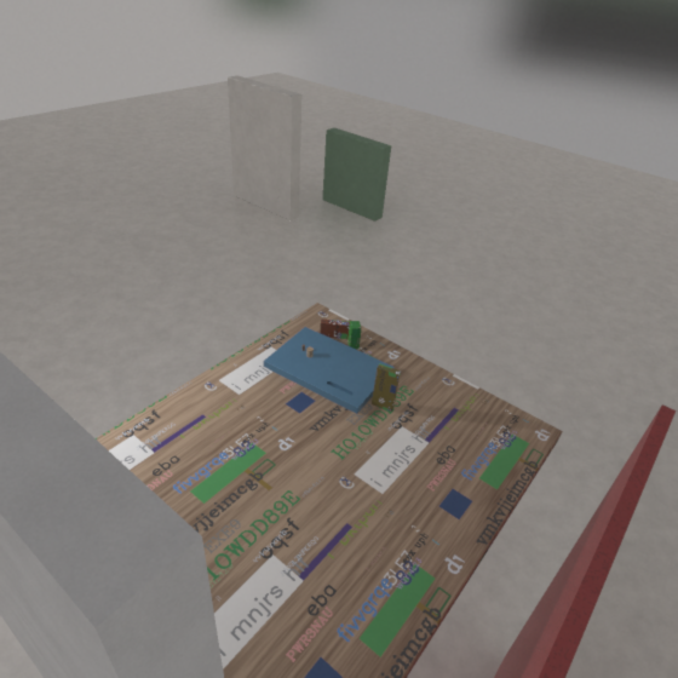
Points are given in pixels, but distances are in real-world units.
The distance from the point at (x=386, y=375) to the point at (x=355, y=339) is 17.5 centimeters.
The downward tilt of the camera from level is 38 deg.
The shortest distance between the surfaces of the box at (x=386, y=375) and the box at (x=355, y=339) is 14.6 centimeters.
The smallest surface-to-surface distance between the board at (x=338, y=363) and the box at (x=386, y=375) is 0.7 centimeters.
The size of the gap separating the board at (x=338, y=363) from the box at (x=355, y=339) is 0.8 centimeters.
